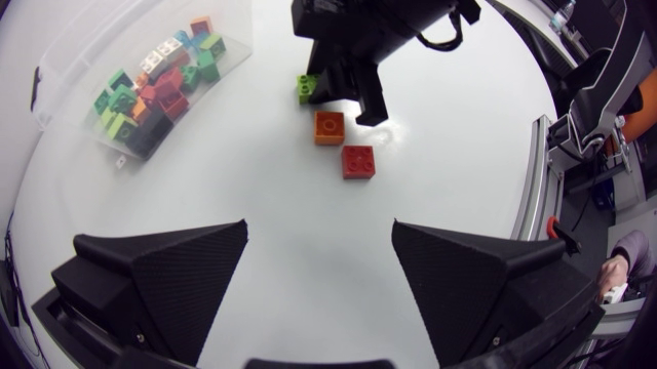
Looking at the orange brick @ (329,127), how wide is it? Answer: 3 cm
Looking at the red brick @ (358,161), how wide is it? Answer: 3 cm
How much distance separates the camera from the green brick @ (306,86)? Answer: 27 cm
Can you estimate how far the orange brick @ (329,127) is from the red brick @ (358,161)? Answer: 5 cm
